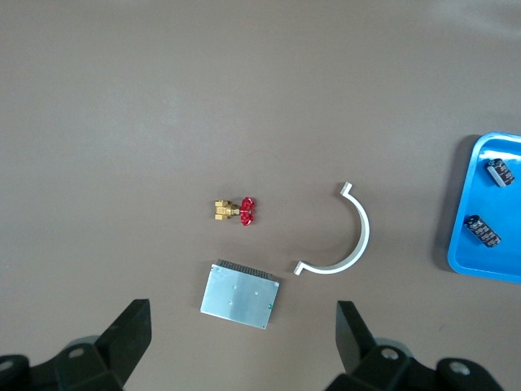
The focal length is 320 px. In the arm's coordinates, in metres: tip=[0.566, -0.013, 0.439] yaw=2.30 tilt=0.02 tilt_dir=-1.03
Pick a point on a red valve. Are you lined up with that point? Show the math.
Red valve: pixel (247, 209)
Where the gripper would land: (262, 211)
Offset right in the image ≈ -0.026 m
Offset up in the image ≈ 0.008 m
Image right, in the arm's axes = (cos(yaw), sin(yaw)) = (cos(2.30), sin(2.30)) = (-0.666, 0.746)
Image up, in the arm's axes = (-sin(yaw), cos(yaw)) = (-0.746, -0.666)
Move = offset right * image right + offset up * image up = -0.026 * (-0.666, 0.746) + 0.008 * (-0.746, -0.666) = (0.011, -0.025) m
Target = tip + move = (0.566, -0.013) + (0.011, -0.025) = (0.577, -0.038) m
Distance to move = sqrt(0.011^2 + (-0.025)^2) = 0.027 m
Lined up (within 0.02 m)? 0.027 >= 0.02, so no
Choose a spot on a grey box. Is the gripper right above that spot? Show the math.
Grey box: pixel (241, 292)
Where the gripper would land: (262, 211)
Offset right in the image ≈ -0.042 m
Offset up in the image ≈ -0.149 m
Image right, in the arm's axes = (cos(yaw), sin(yaw)) = (cos(2.30), sin(2.30)) = (-0.666, 0.746)
Image up, in the arm's axes = (-sin(yaw), cos(yaw)) = (-0.746, -0.666)
Move = offset right * image right + offset up * image up = -0.042 * (-0.666, 0.746) + (-0.149) * (-0.746, -0.666) = (0.139, 0.068) m
Target = tip + move = (0.566, -0.013) + (0.139, 0.068) = (0.705, 0.055) m
Distance to move = sqrt(0.139^2 + 0.068^2) = 0.155 m
Lined up (within 0.02 m)? 0.155 >= 0.02, so no
